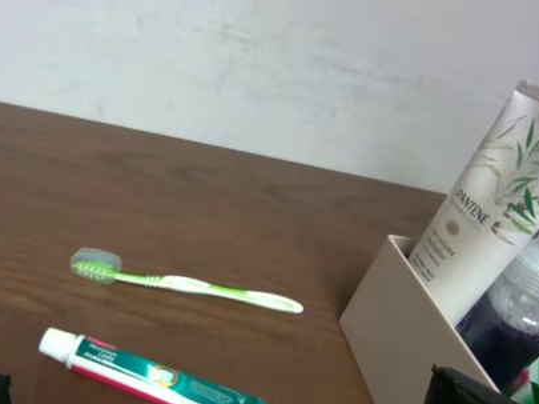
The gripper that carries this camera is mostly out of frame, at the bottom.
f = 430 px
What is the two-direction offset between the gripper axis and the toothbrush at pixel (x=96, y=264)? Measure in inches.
3 left, 4 down

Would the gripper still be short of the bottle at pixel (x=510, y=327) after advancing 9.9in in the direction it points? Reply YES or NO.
NO

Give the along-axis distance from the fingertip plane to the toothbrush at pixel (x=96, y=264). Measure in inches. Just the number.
9

